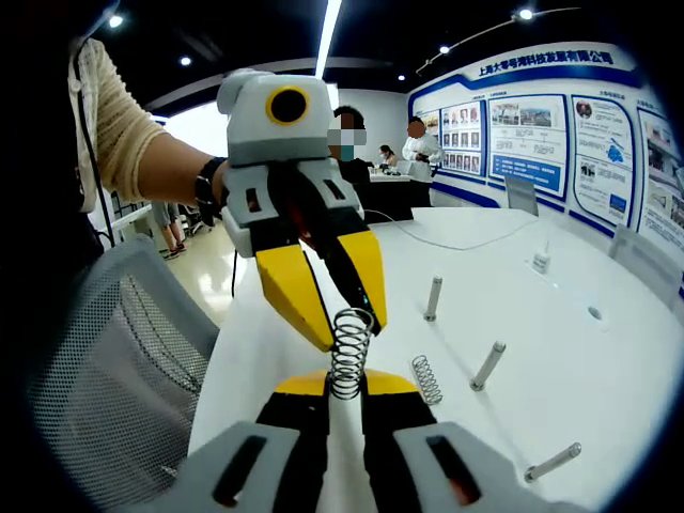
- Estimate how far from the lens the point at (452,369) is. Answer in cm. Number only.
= 19.2
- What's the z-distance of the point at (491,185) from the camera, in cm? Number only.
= 228.0
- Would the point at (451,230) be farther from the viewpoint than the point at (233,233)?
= yes
